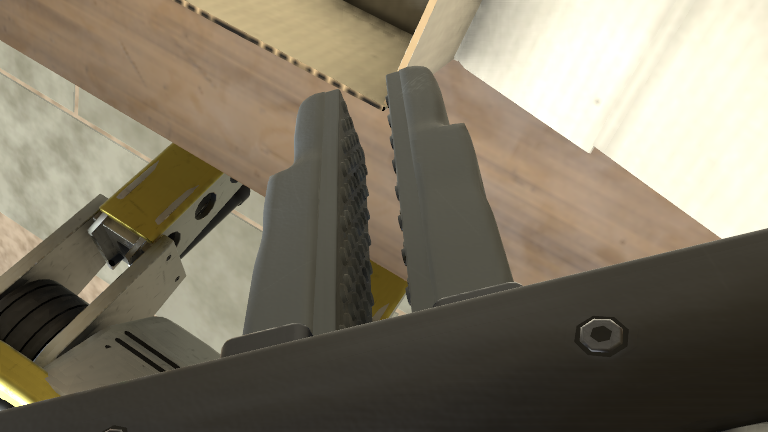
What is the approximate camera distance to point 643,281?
0.205 ft

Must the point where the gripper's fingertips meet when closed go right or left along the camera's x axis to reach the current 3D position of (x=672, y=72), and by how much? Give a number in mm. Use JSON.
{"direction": "right", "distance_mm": 117}

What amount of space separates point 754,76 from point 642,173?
0.06 m

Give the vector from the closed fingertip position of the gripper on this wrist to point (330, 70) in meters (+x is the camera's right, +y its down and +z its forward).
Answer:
(-0.021, -0.039, 0.123)

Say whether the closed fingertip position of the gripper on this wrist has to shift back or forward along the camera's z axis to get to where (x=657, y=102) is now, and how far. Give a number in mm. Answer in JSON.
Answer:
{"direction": "forward", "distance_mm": 112}

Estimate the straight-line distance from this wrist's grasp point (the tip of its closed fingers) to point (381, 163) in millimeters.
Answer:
228

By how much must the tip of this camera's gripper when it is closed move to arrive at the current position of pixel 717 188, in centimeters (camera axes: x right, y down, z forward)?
(13.2, 1.3, 9.9)

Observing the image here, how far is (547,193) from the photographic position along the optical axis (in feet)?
1.12

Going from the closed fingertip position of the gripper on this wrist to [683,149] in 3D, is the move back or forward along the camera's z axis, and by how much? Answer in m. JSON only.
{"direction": "forward", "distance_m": 0.107}

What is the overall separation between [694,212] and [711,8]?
3.08 inches

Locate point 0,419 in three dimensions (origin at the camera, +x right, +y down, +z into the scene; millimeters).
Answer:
(-44, 23, 74)

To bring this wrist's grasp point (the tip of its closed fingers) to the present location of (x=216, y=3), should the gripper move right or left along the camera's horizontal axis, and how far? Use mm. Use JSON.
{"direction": "left", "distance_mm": 74}

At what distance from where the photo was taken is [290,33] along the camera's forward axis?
0.29 metres

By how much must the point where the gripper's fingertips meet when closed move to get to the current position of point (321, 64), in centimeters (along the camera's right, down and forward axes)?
(-2.5, -4.2, 12.5)

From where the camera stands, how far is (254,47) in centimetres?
38.2

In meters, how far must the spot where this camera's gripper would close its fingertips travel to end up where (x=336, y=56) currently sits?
0.14

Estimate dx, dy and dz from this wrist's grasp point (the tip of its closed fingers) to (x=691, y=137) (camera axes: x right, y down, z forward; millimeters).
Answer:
(124, -8, 104)

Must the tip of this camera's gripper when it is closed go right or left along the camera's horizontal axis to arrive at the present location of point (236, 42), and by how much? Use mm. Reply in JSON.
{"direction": "left", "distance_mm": 86}

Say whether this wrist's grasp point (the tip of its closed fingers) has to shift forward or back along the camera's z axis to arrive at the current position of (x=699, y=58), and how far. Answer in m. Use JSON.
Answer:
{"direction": "forward", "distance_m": 0.097}

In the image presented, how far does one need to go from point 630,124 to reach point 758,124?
51 mm
